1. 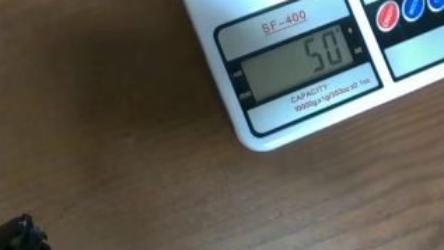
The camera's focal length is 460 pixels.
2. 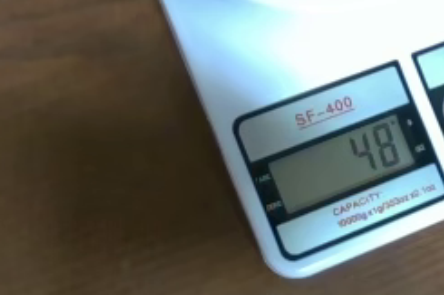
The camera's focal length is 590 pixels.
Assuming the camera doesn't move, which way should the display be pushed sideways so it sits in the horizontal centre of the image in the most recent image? left
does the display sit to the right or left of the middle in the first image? right
